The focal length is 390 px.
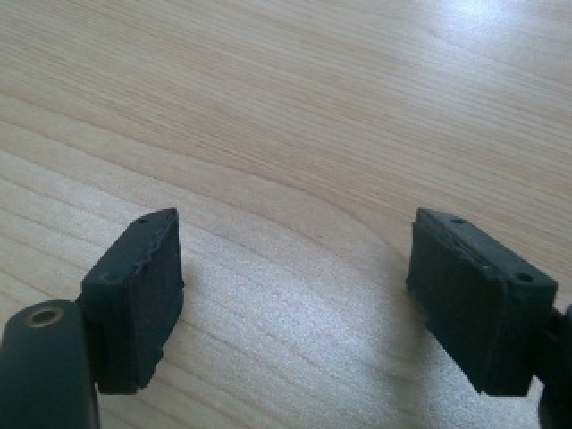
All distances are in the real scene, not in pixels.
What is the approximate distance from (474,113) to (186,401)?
134 mm

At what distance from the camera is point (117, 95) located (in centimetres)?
14.2

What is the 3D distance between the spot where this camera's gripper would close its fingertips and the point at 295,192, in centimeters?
1.8

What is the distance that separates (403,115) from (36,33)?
155 mm

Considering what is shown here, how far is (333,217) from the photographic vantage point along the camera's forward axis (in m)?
0.12

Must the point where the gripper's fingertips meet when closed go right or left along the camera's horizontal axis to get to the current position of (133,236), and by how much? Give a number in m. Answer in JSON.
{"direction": "left", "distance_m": 0.033}

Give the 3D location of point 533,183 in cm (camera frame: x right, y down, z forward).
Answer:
(8.0, -1.0, 13.0)

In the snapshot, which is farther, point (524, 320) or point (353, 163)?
point (353, 163)

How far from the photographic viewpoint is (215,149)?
0.13 meters

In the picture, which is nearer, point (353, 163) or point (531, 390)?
point (531, 390)

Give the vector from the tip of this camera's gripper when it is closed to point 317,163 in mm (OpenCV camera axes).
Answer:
(8, -23, 17)

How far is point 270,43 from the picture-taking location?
160 mm

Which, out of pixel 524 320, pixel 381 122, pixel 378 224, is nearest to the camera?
pixel 524 320

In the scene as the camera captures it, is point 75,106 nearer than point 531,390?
No

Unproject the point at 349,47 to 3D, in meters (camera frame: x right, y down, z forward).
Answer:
(0.026, -0.068, 0.160)

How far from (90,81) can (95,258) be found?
7.6cm

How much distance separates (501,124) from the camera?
0.467 ft

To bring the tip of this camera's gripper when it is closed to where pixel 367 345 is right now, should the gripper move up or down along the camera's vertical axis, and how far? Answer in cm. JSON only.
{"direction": "down", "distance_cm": 2.8}

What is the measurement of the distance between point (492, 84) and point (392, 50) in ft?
0.13

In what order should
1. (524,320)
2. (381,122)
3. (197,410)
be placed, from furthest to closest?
(381,122) > (197,410) > (524,320)

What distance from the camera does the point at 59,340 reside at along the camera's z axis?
0.181 feet

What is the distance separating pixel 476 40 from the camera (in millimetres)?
165

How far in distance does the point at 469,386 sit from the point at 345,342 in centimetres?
3.1

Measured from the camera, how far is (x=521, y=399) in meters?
0.08

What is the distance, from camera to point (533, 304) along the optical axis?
0.212ft

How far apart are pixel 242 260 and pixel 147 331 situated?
0.148 ft

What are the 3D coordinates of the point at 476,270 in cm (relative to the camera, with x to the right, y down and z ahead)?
(3.3, 1.0, 7.0)
